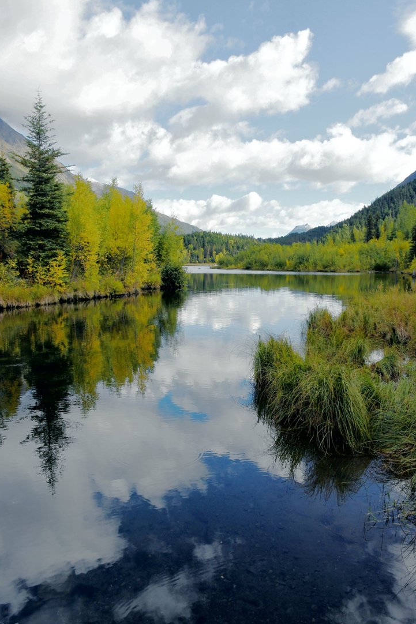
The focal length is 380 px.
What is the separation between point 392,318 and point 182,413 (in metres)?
10.5

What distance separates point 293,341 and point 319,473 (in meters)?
9.56

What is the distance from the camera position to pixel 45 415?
995 centimetres

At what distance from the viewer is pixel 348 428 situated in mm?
7674

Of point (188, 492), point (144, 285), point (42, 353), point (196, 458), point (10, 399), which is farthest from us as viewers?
point (144, 285)

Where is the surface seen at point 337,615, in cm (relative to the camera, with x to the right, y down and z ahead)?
(141, 330, 411)

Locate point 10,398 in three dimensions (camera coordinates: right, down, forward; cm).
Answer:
(-590, 257, 1124)

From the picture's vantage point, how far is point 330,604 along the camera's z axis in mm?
4236

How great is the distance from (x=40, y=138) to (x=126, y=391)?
102 ft

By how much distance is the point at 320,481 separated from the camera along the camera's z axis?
266 inches

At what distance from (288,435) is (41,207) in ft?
103

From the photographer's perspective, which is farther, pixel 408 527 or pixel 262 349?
pixel 262 349

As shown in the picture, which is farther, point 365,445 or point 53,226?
point 53,226

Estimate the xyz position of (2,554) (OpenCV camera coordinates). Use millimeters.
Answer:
(-2775, 3268, 5082)

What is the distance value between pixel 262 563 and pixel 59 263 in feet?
106

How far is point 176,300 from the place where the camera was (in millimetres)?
38551

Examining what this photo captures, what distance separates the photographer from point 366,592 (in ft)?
14.4

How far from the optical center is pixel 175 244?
6086 cm

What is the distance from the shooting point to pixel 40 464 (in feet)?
24.6

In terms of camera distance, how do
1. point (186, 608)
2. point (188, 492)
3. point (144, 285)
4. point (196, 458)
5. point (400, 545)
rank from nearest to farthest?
point (186, 608) < point (400, 545) < point (188, 492) < point (196, 458) < point (144, 285)

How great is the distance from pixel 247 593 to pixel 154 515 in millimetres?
1953

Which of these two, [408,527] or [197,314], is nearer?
[408,527]

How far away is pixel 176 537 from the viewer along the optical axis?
534 centimetres
